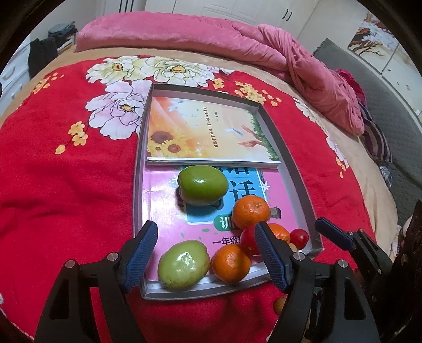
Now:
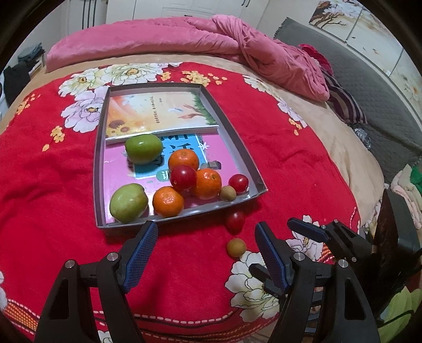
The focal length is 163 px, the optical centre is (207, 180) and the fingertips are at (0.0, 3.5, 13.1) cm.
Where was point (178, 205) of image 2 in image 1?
[243, 269]
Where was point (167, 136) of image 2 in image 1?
[226, 166]
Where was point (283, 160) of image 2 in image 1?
[330, 206]
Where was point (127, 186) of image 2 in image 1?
[187, 245]
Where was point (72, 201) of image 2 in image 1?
[92, 237]
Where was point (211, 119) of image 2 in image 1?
[272, 153]
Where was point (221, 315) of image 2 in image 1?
out of view
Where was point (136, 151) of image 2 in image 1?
[194, 191]
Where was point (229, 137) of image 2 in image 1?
[290, 178]
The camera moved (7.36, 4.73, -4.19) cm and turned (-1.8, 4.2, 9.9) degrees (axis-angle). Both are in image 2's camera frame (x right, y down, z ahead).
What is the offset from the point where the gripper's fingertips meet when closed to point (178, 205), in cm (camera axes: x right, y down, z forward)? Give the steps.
Match in image 1: (243, 269)
Lens distortion: too large to triangulate
Depth ≈ 18.2 cm
Right of the camera ≈ -3.4 cm
Down from the camera ≈ 2.9 cm
From the fingertips = (right, down, depth) − fingertips = (-3.4, 2.9, 18.2) − (0.0, 3.5, 13.1) = (-3.4, -0.6, 5.1) cm
If I closed now, would that point be between the fingertips? no
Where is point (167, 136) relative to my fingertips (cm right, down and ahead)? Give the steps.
Match in image 1: (226, 166)
Lens distortion: small
Corrected for the turn = (226, 166) rotated by (1.8, -4.2, -9.9) degrees = (211, 159)
Shift in x = 211 − 167 = 44 px
Pixels from centre = 211 − 207 = 4 px
Depth = (focal length × move right − pixels from centre × move ahead) ÷ shift = (163 × 7.36 − 4 × (-4.19)) ÷ 44 = (1199.68 − (-16.76)) ÷ 44 = 1216.44 ÷ 44 = 27.6 cm
Right of the camera ≈ -7.1 cm
Down from the camera ≈ -8.0 cm
From the fingertips = (right, down, depth) − fingertips = (-7.1, -8.0, 27.6) − (0.0, 3.5, 13.1) = (-7.1, -11.5, 14.5) cm
If I closed now, would that point be between the fingertips? no
